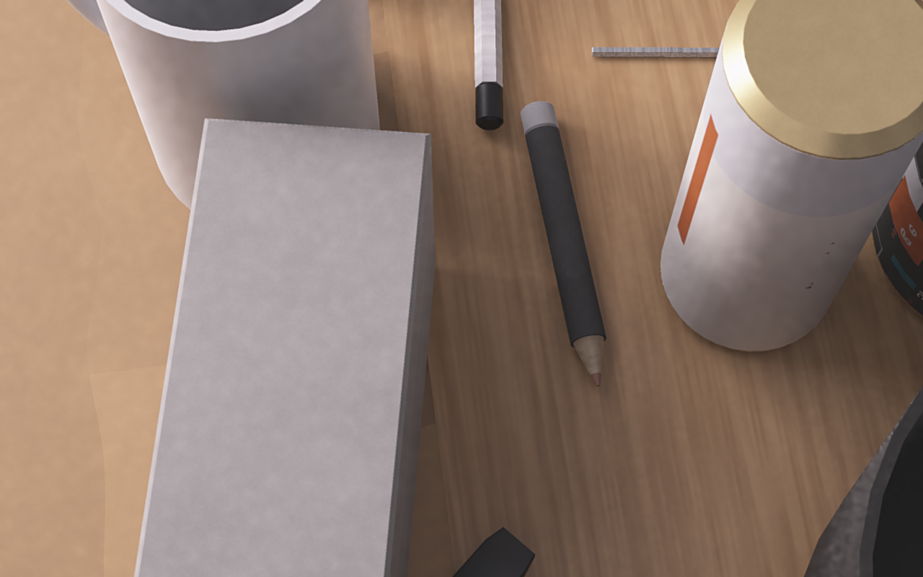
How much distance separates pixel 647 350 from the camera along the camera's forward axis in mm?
490

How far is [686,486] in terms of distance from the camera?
47.4cm

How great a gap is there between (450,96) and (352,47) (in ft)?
0.282

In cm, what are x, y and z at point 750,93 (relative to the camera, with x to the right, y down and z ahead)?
(6.6, -4.5, 37.3)

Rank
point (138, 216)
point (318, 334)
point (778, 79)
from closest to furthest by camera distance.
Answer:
point (778, 79)
point (318, 334)
point (138, 216)

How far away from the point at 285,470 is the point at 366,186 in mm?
76

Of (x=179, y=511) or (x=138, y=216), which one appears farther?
(x=138, y=216)

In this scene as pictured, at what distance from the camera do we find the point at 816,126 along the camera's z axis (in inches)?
14.49

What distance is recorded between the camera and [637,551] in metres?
0.467

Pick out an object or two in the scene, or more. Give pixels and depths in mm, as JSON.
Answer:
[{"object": "can", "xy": [792, 164], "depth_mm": 377}]

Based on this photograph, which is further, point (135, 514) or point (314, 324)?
point (135, 514)

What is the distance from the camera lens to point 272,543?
378mm

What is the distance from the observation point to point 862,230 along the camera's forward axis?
0.417 metres

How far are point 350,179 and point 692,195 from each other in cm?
9.2

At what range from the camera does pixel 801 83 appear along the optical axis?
0.372m

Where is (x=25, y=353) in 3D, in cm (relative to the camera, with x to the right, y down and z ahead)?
(-13.1, 1.9, 49.0)

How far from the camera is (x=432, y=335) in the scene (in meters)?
0.492

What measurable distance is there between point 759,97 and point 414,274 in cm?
9.5
